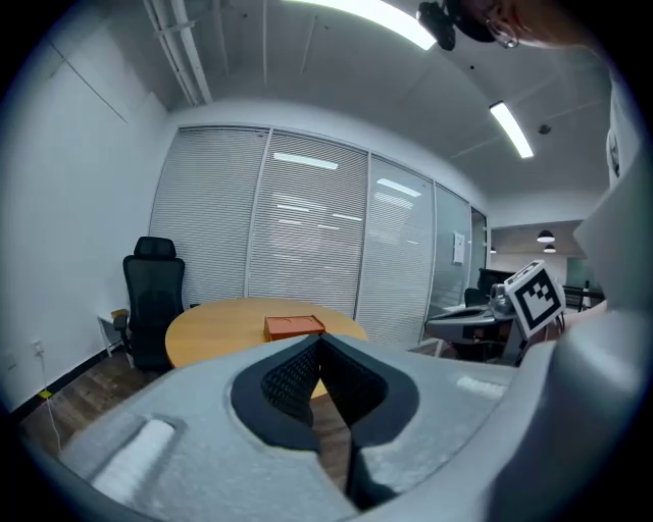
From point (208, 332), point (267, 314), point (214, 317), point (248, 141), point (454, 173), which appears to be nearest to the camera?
point (208, 332)

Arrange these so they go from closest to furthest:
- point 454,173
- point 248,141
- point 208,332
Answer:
point 208,332
point 248,141
point 454,173

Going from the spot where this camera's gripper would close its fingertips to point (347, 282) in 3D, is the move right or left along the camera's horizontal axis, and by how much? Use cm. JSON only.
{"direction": "right", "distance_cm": 21.5}

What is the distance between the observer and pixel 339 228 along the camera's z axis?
4.874 feet

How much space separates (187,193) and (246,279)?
101.4 centimetres

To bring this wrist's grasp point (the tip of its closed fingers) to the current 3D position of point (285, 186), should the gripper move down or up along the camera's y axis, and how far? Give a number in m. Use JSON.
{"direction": "up", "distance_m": 0.734}

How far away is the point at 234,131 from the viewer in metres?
1.167

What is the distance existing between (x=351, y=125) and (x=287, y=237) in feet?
5.103

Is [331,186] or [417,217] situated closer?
[331,186]

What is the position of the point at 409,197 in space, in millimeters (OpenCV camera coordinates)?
(1062, -778, 1723)

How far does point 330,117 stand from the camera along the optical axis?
1422 mm

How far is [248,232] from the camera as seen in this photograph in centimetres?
126.8

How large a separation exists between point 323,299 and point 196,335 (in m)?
1.112

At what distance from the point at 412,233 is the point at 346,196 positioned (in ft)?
3.132

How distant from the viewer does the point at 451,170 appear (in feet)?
6.576

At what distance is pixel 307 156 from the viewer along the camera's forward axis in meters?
1.377

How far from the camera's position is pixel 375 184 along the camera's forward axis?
1.590m

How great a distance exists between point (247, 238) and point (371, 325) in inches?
62.05

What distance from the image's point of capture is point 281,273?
1.350 metres

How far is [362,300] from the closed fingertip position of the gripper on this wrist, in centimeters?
156.7

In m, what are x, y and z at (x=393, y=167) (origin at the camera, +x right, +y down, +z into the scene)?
(0.843, -1.134, 1.657)

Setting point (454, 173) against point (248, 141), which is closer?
point (248, 141)

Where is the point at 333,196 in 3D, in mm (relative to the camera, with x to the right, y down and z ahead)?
(78, -622, 1460)

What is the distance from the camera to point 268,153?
1.276 metres

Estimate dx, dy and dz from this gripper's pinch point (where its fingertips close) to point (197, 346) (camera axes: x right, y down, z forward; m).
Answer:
(-0.477, 0.268, 0.313)

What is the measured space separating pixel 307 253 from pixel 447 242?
2.056 m

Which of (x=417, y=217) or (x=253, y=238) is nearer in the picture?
(x=253, y=238)
